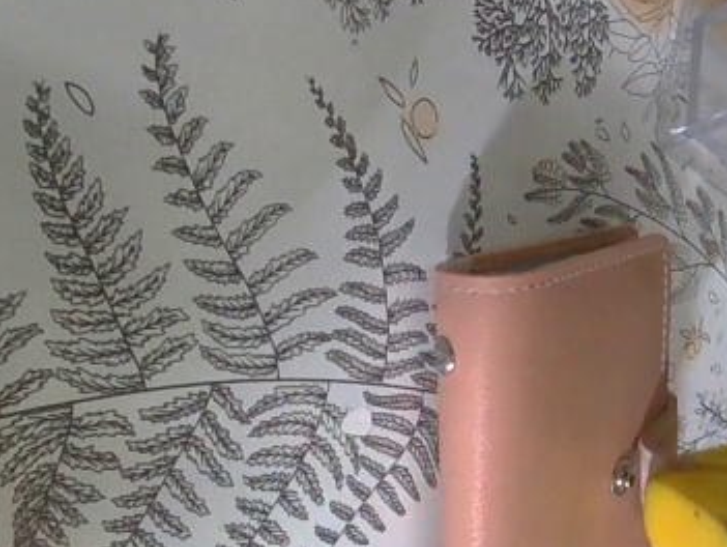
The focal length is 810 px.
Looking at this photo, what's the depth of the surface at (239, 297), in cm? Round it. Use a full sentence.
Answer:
Relative to the camera, the surface at (239, 297) sits at a depth of 13 cm.
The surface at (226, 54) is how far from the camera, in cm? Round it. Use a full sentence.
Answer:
Relative to the camera, the surface at (226, 54) sits at a depth of 12 cm.
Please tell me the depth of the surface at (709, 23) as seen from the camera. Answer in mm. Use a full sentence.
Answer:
The surface at (709, 23) lies at roughly 219 mm from the camera.
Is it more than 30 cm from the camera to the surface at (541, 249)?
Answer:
no
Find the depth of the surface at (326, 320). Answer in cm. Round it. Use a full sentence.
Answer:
The surface at (326, 320) appears at a camera distance of 14 cm.
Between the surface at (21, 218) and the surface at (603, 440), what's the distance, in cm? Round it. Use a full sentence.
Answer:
The surface at (21, 218) and the surface at (603, 440) are 12 cm apart.
